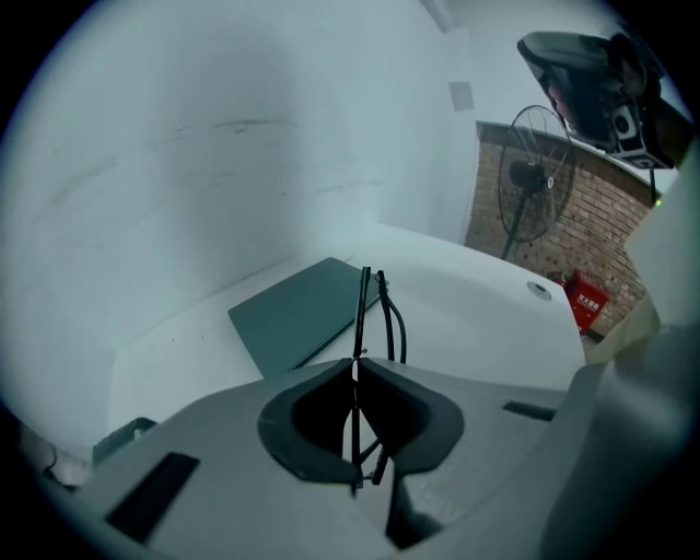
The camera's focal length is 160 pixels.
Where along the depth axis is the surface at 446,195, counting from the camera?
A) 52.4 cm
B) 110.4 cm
B) 110.4 cm
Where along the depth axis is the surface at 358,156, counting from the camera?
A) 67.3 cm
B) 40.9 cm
B) 40.9 cm
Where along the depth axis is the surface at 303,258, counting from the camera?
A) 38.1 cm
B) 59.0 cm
A) 38.1 cm
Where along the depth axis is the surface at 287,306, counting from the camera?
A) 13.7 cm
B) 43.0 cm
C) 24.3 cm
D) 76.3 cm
C) 24.3 cm
